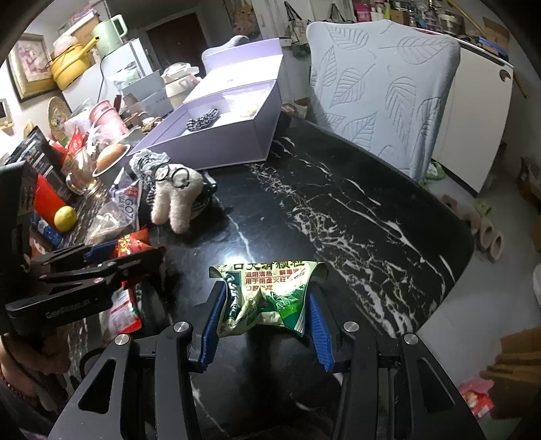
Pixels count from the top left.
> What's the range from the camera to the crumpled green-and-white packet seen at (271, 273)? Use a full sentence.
The crumpled green-and-white packet seen at (271, 273) lies at roughly 119 mm from the camera.
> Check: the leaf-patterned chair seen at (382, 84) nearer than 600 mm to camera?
yep
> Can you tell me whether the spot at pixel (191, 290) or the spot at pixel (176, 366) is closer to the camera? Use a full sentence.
For the spot at pixel (191, 290) versus the spot at pixel (176, 366), closer to the camera is the spot at pixel (176, 366).
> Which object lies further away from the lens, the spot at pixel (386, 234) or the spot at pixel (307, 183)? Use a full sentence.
Of the spot at pixel (386, 234) and the spot at pixel (307, 183), the more remote from the camera is the spot at pixel (307, 183).
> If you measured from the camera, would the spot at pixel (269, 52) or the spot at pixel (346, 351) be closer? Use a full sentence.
In this photo, of the spot at pixel (269, 52) and the spot at pixel (346, 351), the one closer to the camera is the spot at pixel (346, 351).
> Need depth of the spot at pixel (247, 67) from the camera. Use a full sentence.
From where the picture was taken, the spot at pixel (247, 67) is about 407 mm away.
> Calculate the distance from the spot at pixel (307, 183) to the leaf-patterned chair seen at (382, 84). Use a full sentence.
The distance from the spot at pixel (307, 183) to the leaf-patterned chair seen at (382, 84) is 379 mm.
